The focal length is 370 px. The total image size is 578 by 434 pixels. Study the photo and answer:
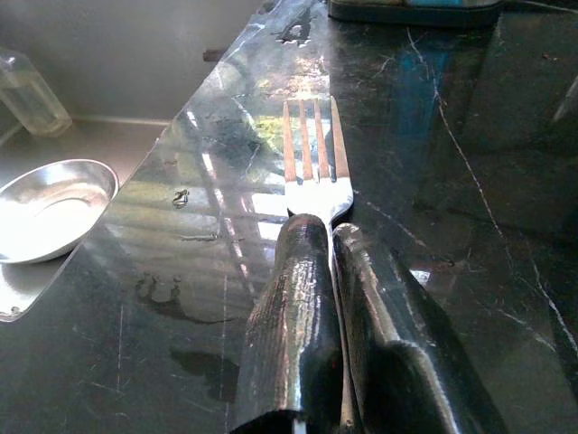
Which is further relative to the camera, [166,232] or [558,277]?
[166,232]

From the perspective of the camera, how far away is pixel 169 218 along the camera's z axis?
5.14 inches

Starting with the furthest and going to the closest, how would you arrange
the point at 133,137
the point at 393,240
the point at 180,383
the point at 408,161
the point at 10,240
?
the point at 133,137
the point at 10,240
the point at 408,161
the point at 393,240
the point at 180,383

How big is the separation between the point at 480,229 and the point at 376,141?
0.053 meters

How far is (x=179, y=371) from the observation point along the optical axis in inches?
3.65

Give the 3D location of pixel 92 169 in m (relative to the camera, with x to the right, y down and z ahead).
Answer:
(-0.295, -0.067, 0.542)

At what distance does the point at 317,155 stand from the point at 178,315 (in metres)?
0.079

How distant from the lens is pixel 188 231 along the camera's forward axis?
0.411 ft

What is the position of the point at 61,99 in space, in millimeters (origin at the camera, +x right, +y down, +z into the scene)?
(-385, -196, 611)

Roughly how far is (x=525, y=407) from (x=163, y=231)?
115mm

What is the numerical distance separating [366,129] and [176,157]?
0.269ft

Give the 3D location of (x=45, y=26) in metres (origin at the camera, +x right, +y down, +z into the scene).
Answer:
(-0.348, -0.269, 0.516)

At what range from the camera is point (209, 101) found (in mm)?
185

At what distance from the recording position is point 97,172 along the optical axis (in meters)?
0.537

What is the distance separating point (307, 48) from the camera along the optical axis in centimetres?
21.6

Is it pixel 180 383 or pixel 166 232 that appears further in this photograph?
pixel 166 232

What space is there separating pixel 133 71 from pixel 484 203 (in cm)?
55.1

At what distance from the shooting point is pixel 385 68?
190 mm

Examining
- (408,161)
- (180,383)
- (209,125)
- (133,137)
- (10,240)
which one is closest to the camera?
(180,383)

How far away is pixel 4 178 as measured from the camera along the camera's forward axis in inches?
21.46

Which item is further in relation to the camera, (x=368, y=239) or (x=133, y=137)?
(x=133, y=137)

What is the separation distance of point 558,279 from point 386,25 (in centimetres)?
18.4

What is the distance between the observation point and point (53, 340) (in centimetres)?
10.2
